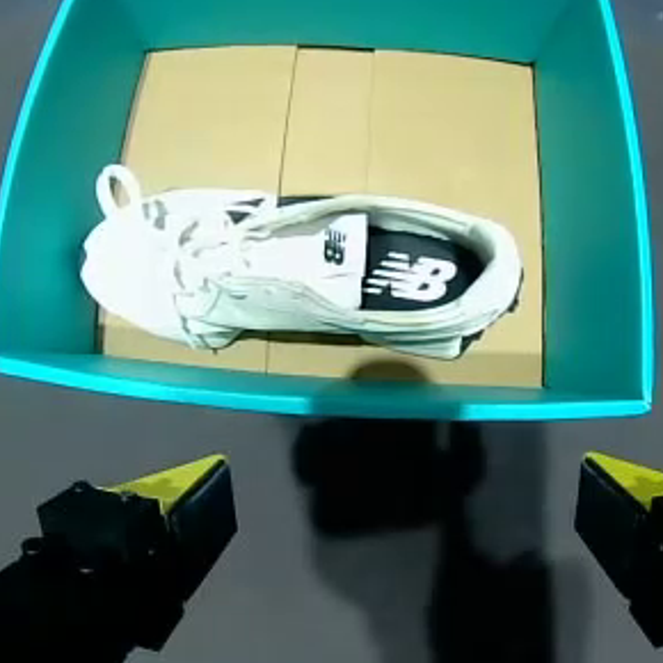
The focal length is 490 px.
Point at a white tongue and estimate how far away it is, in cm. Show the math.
Pixel: (328, 257)
Edge pixels: (255, 252), (365, 261)
Apparent size = sqrt((365 - 255)^2 + (261 - 252)^2) = 110 px
True size ≈ 6.1 cm
Distance = focal length * true size / apparent size = 490 * 6.1 / 110 = 27.2 cm
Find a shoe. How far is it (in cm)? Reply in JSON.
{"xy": [200, 266], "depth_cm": 25.9}
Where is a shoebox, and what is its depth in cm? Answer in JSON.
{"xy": [291, 60], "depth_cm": 37.3}
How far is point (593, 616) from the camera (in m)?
0.342
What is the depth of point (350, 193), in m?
0.365
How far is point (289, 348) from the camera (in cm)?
34.1
